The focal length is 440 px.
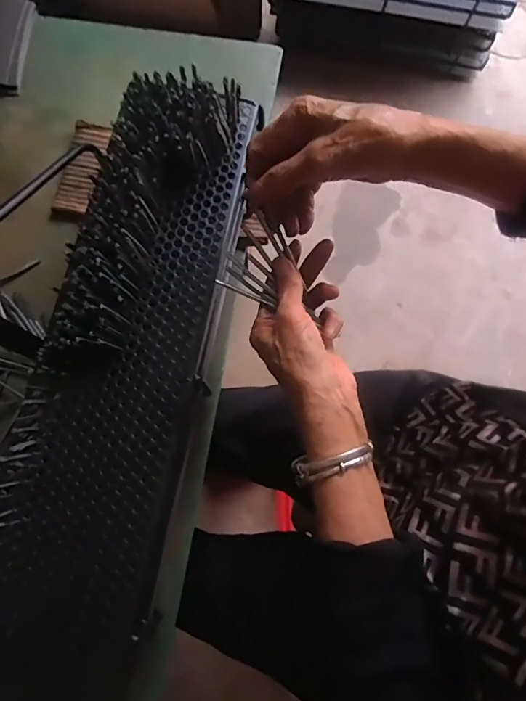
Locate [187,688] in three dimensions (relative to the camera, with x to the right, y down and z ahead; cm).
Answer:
(-17.0, 76.3, 98.8)

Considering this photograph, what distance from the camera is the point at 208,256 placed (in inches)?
16.51

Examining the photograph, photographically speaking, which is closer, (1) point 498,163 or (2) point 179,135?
(1) point 498,163

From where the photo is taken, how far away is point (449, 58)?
1.23 m

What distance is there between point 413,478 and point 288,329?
0.634ft

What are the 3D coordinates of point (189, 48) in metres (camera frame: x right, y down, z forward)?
(-0.096, -0.398, 0.576)

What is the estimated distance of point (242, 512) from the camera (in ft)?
3.25

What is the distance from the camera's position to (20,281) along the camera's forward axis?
505mm

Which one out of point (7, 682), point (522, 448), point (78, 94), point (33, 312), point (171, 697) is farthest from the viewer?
point (171, 697)

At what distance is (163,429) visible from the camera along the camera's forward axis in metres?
0.38

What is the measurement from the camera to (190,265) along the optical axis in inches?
16.45

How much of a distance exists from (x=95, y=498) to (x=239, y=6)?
1466mm

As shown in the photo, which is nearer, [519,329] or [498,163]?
[498,163]

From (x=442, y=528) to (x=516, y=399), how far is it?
15.7 cm

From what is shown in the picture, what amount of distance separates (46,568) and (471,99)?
1.53 m

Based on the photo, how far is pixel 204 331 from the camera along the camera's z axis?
410mm

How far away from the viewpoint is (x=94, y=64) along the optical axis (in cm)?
57.6

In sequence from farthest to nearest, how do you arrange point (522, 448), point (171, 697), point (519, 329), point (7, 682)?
point (519, 329), point (171, 697), point (7, 682), point (522, 448)

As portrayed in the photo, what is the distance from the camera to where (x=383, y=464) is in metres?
0.43

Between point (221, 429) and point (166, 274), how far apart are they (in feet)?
0.67

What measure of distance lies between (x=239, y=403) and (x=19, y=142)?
435 mm

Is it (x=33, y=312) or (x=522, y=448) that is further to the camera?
(x=33, y=312)

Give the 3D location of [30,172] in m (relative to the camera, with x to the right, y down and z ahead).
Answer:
(-0.294, -0.225, 0.553)
